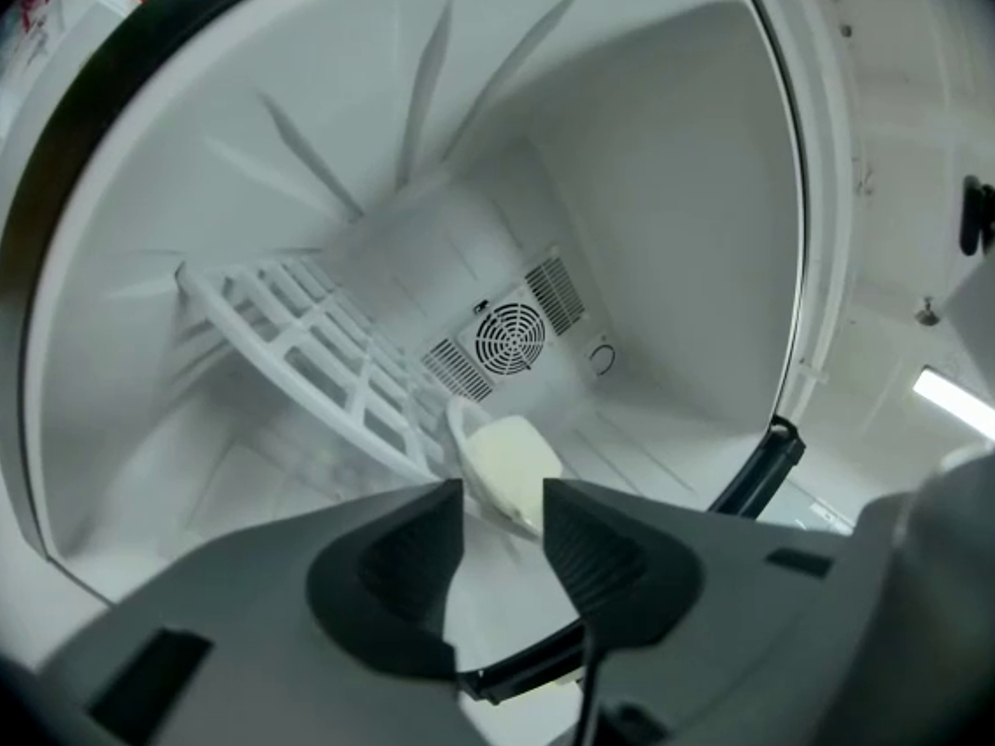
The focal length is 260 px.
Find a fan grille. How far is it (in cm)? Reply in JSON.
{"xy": [510, 335], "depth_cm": 27.2}
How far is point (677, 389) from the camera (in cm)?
30.5
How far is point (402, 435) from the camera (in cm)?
11.0
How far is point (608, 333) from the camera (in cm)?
34.2
